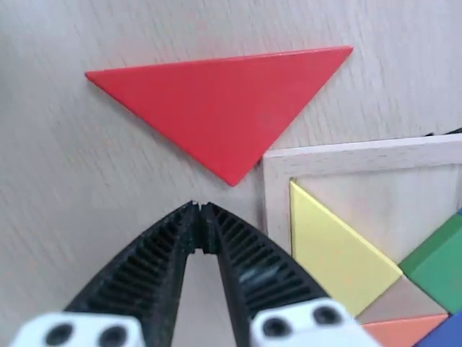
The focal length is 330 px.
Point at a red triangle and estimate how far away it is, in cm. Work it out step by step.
Location: (223, 108)
Edges: (218, 58), (230, 185)
Span in pixels = √((230 - 218)² + (185 - 58)²) = 128 px
True span ≈ 4.8 cm
Distance = focal length × true span / span in pixels = 330 × 4.8 / 128 = 12.4 cm
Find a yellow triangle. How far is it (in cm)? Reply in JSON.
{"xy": [336, 252], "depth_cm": 14.2}
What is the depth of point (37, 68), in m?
0.123
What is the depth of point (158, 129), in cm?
12.4
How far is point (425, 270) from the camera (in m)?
0.145
